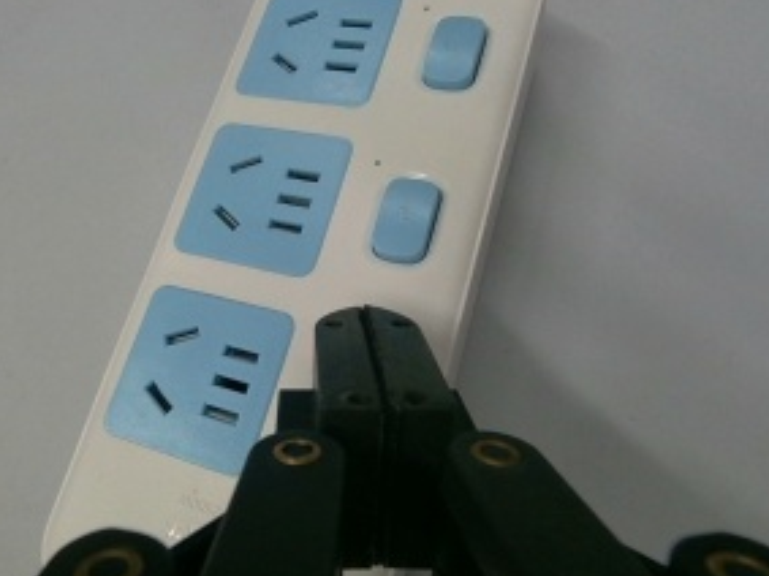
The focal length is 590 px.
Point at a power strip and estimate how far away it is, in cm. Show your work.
Pixel: (324, 218)
Opposite edges: (167, 224), (464, 337)
Size in the image = sqrt((464 - 167)**2 + (337 - 224)**2) = 318 px
True size ~ 7.0 cm
Depth = focal length * true size / size in the image = 590 * 7.0 / 318 = 13.0 cm
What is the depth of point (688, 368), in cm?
12.5
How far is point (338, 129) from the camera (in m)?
0.132
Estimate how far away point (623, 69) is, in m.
0.151
